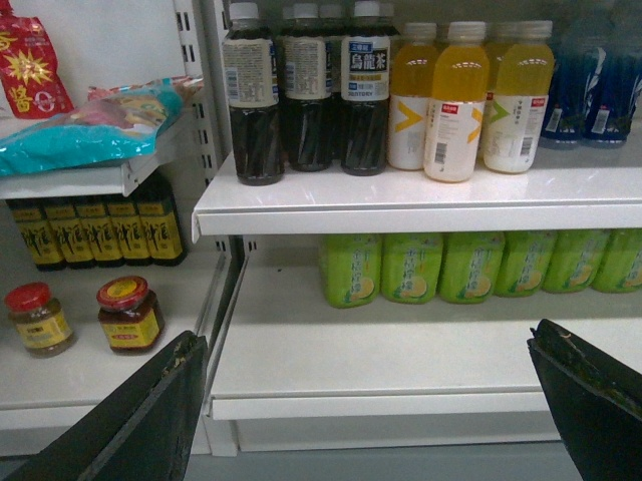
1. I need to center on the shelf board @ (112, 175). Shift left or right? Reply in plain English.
Left!
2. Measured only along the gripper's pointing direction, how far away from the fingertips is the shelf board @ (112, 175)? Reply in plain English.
About 0.344 metres.
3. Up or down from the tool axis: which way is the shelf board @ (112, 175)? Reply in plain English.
Shift down.
